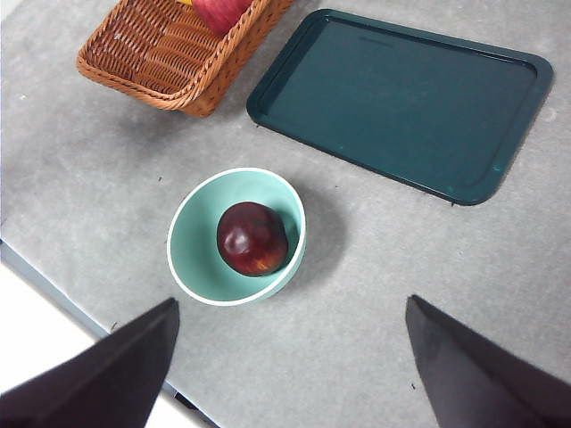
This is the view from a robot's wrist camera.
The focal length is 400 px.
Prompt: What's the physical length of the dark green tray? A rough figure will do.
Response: 27 cm

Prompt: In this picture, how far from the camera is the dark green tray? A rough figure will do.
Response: 40 cm

